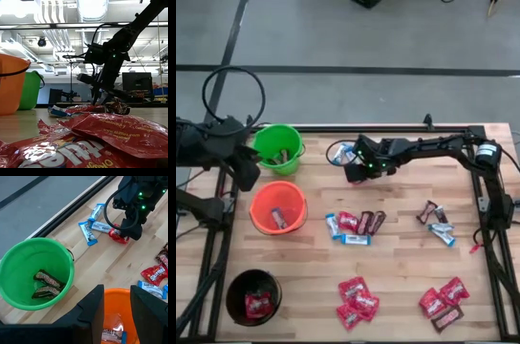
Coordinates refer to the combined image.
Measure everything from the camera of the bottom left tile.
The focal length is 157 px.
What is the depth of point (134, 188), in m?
0.349
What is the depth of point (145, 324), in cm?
7.9
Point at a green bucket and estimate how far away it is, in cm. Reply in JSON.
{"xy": [35, 272], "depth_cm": 45.2}
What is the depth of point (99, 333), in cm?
7.9
